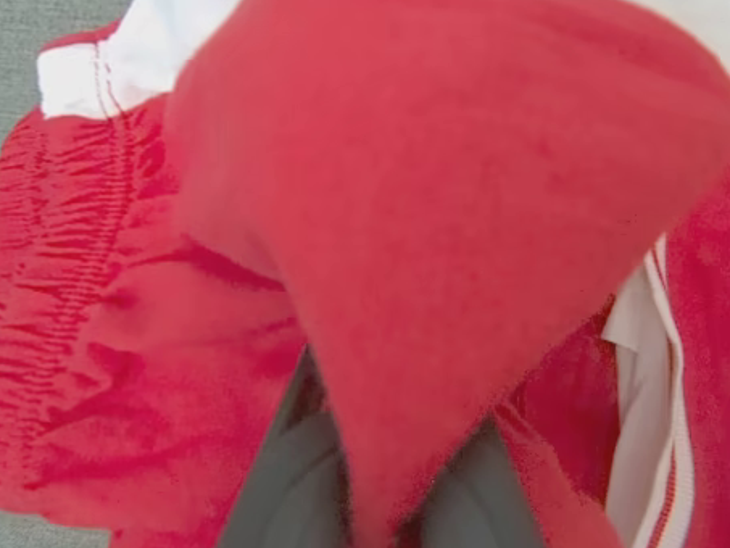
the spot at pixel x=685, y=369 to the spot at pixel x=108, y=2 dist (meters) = 0.193
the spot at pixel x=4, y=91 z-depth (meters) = 0.234
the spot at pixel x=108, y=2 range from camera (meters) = 0.236
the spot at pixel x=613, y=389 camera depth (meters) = 0.186
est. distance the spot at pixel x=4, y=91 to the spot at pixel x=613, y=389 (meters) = 0.191
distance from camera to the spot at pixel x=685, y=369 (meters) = 0.188
